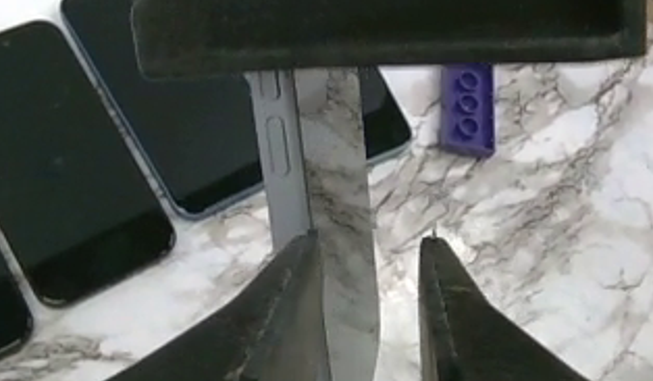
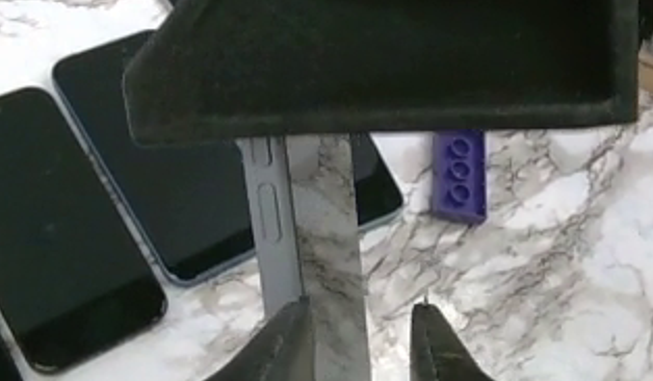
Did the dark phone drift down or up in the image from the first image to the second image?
down

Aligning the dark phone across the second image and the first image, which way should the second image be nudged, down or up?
up

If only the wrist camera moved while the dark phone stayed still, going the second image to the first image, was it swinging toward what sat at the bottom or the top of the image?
the bottom

